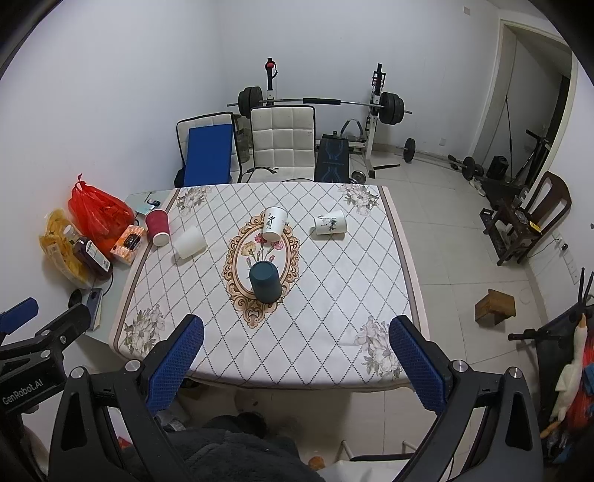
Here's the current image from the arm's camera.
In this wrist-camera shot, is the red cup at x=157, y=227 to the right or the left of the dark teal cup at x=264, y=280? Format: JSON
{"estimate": "left"}
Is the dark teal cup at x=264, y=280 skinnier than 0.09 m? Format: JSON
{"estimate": true}
